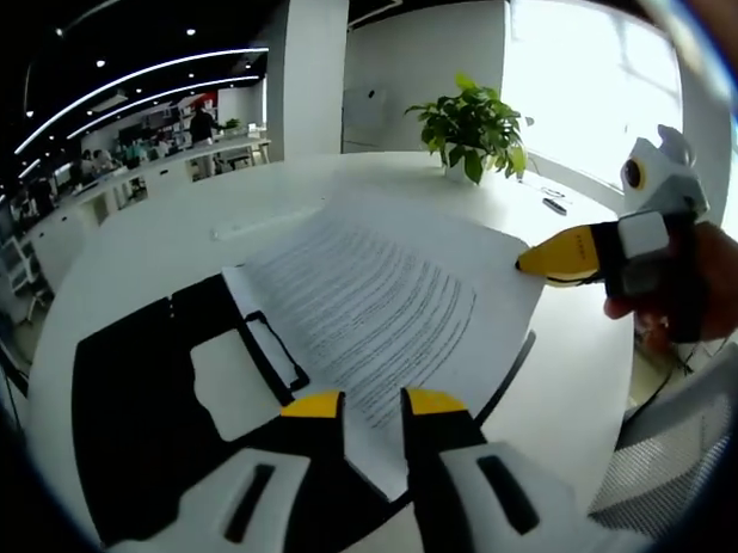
The actual distance between the spot at pixel (x=510, y=87) and the spot at pixel (x=542, y=231) is close to two thousand one hundred seventy-nine millimetres.
Measured from the camera, the white pocket at (x=231, y=389) is one hundred sixty-four millimetres away.
Of the spot at pixel (x=542, y=231) and the spot at pixel (x=350, y=88), the one in front from the camera's view is the spot at pixel (x=542, y=231).
The camera sees the spot at pixel (x=351, y=171) at a depth of seven hundred fifty-eight millimetres.
From where the picture was taken, the spot at pixel (x=163, y=284) is about two hundred sixty-seven millimetres away.
The additional distance from the camera to the spot at pixel (x=319, y=91), beyond the spot at pixel (x=510, y=87), is six hundred fifty-one millimetres.
Relative to the camera, the spot at pixel (x=540, y=394) sits at a depth of one hundred seventy-one millimetres.
